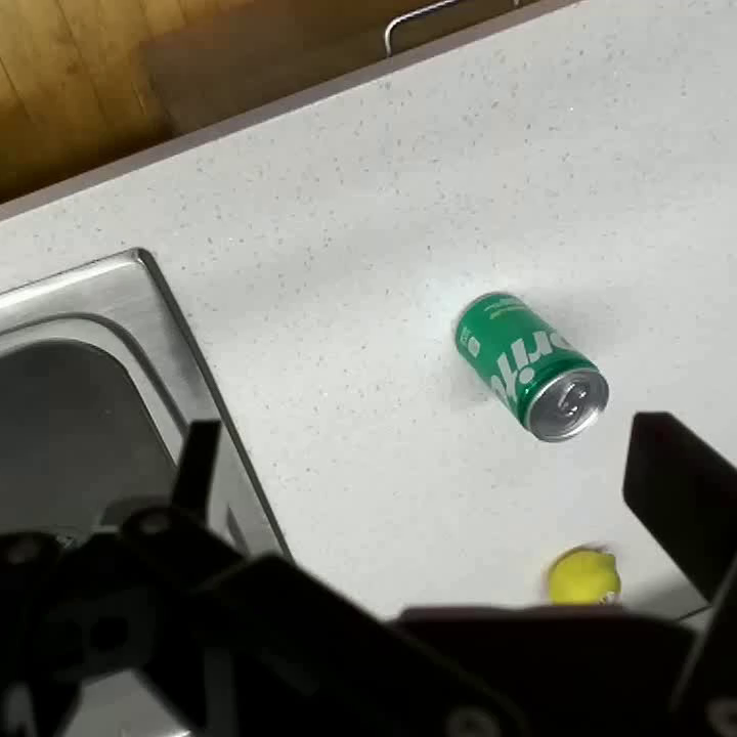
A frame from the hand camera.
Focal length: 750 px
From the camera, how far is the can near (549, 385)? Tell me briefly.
44.0cm.

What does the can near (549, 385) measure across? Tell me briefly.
roughly 5.3cm

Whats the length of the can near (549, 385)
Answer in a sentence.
It measures roughly 11.2cm.

